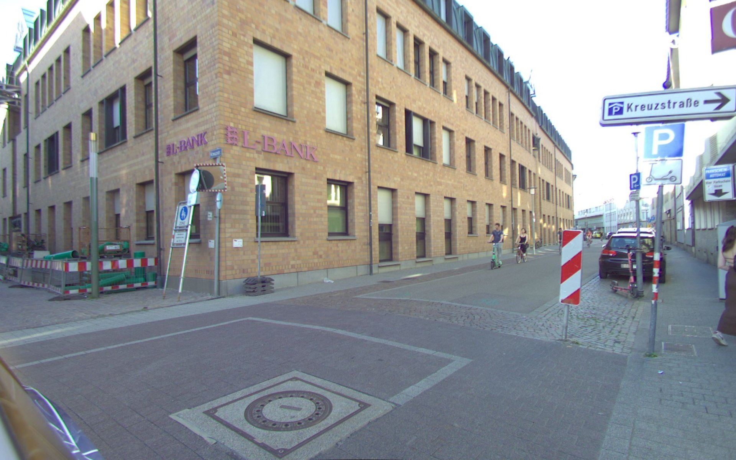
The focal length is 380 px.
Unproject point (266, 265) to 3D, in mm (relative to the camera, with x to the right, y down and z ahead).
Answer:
(-2832, 1048, 11324)

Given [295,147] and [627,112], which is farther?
[295,147]

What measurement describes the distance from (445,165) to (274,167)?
37.9 feet

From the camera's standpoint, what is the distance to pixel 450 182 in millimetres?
21084

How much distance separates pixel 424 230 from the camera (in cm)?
1943

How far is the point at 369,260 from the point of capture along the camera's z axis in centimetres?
1521

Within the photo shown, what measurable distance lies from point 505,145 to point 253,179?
23.1 meters

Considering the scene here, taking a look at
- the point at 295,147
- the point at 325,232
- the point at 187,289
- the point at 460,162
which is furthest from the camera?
the point at 460,162

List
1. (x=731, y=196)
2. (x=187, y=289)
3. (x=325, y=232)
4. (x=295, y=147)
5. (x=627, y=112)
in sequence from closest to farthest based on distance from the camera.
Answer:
1. (x=627, y=112)
2. (x=731, y=196)
3. (x=187, y=289)
4. (x=295, y=147)
5. (x=325, y=232)

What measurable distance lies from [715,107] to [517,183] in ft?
92.7

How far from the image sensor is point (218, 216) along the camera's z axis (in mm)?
10204

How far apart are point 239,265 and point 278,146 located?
148 inches

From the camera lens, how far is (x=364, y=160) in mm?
15192

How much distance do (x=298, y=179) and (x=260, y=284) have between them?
369cm

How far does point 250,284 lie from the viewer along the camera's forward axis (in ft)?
33.7

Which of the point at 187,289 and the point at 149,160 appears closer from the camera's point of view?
the point at 187,289

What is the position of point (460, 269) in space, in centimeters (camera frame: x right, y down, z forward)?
(455, 185, 1775)

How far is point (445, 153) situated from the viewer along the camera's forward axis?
21.5 metres

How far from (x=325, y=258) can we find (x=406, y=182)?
245 inches

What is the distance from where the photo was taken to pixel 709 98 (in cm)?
447

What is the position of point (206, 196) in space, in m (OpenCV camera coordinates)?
(-4.35, -0.88, 10.66)

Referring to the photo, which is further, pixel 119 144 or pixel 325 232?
pixel 119 144

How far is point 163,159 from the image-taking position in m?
12.4
